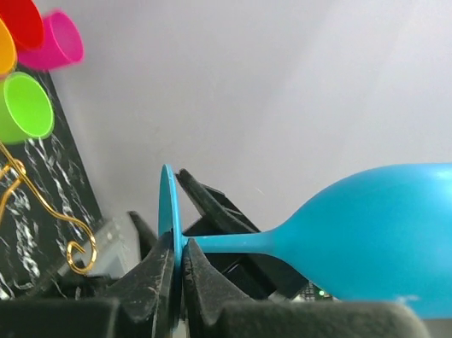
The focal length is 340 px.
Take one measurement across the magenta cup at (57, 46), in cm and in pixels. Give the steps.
True size ≈ 9.7 cm
Edges: (41, 70), (73, 23)
Size in pixels = √((73 − 41)² + (70 − 23)²) = 57 px
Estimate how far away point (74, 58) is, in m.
0.556
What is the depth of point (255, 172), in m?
0.754
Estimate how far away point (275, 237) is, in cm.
15.8
